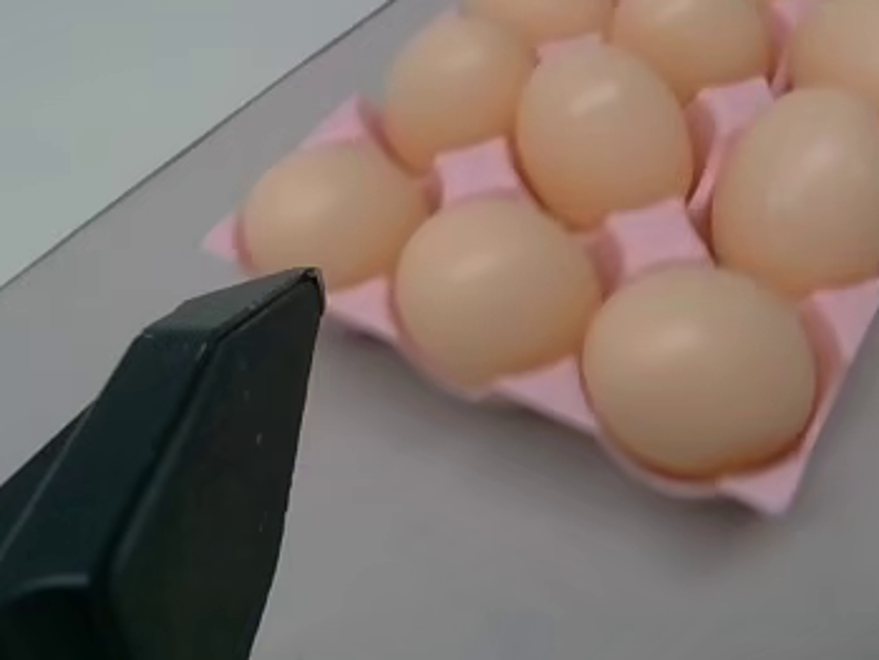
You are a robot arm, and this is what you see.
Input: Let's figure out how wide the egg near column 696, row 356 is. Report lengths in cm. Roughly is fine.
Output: 4 cm
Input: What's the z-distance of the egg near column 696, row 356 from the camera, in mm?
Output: 170 mm
